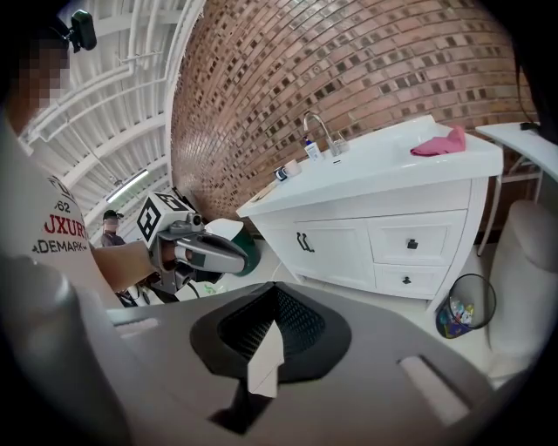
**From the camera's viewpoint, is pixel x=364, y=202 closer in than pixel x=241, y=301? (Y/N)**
N

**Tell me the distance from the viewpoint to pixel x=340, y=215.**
419 mm

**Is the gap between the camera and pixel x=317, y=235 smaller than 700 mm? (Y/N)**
Y

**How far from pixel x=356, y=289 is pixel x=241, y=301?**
983 mm

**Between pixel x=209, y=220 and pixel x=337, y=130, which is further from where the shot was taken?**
Pixel x=209, y=220

